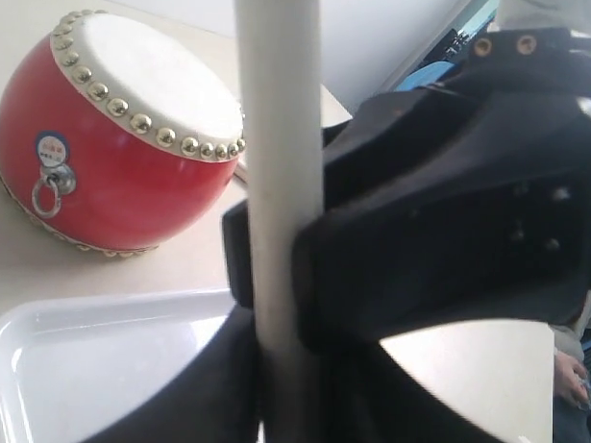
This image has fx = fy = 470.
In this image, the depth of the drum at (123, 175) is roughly 25 cm.
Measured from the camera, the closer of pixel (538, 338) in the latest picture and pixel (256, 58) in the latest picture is pixel (256, 58) in the latest picture.
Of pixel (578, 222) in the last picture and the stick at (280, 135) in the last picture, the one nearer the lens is the stick at (280, 135) in the last picture.
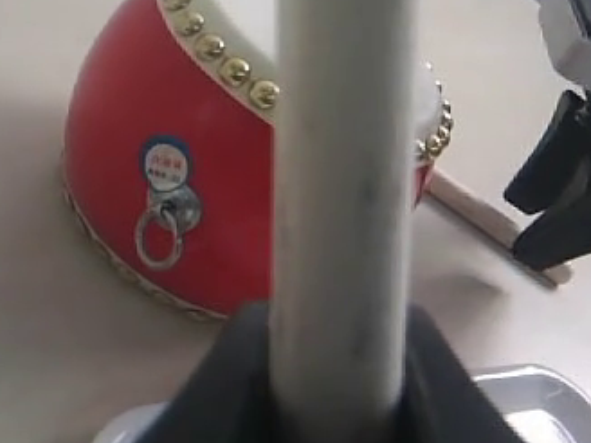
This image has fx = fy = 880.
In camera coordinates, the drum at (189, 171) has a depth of 29 cm.
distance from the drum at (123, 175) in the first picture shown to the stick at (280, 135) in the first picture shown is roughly 19 cm
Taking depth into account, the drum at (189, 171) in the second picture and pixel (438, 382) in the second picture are 20 cm apart.
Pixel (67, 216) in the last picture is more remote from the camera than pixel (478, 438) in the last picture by 26 cm.
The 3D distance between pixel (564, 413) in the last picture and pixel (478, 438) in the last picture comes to 35 cm.
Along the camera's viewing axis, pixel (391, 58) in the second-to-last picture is 127 cm out.
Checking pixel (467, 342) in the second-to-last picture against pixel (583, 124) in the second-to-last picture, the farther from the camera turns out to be pixel (467, 342) in the second-to-last picture.
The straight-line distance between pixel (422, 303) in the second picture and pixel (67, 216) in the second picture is 18 cm.
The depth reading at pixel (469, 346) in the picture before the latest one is 56 cm.
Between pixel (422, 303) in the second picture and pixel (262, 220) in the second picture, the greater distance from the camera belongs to pixel (422, 303) in the second picture.
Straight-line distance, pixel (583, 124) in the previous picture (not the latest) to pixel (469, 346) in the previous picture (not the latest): 51 cm.
